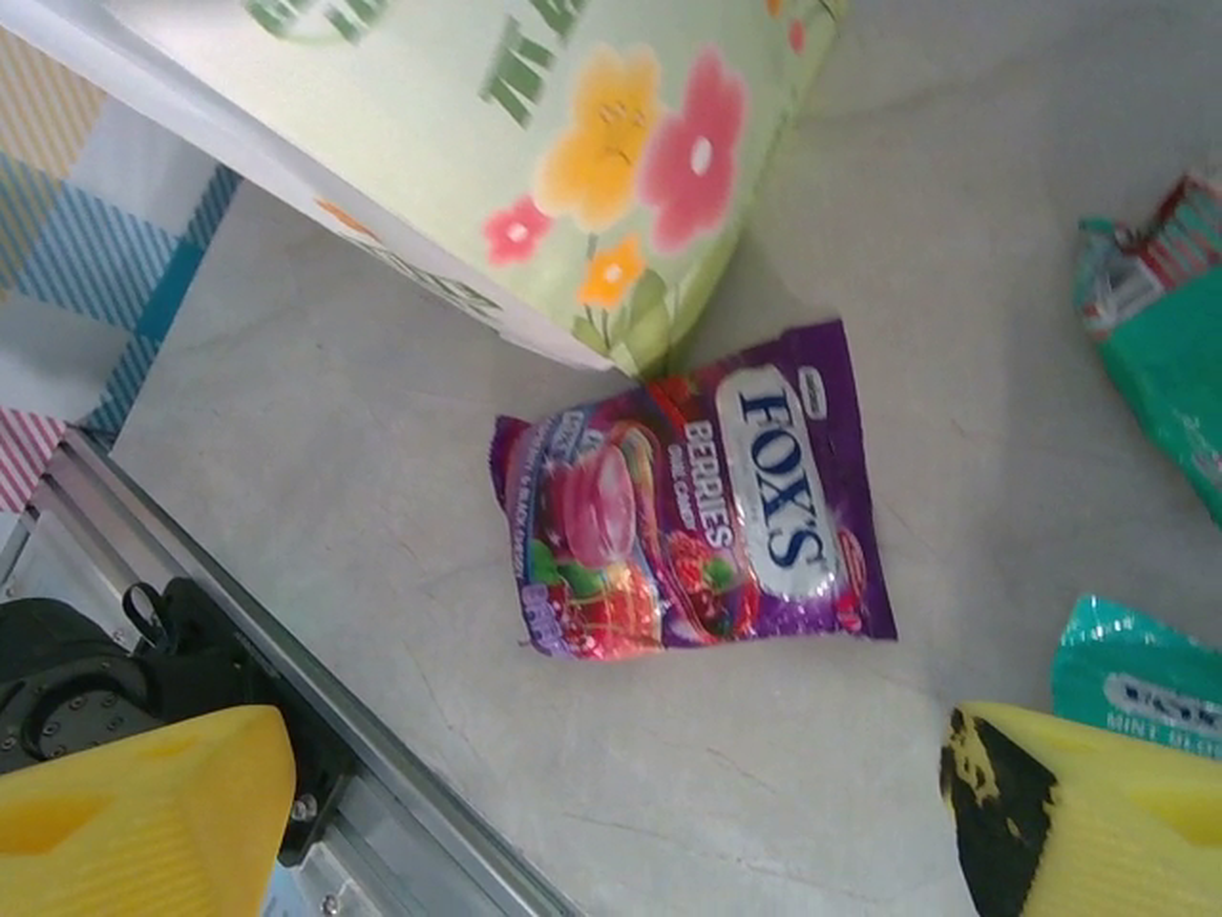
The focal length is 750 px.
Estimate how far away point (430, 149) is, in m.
0.190
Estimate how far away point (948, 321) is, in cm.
30.2
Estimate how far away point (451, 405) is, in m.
0.416
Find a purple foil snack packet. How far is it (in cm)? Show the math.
Location: (690, 511)
Edges: (512, 539), (864, 480)
Size in pixels = √((864 − 512)² + (539 − 480)²) = 357 px
Actual size ≈ 14.6 cm
Depth = focal length × actual size / size in pixels = 750 × 14.6 / 357 = 30.7 cm
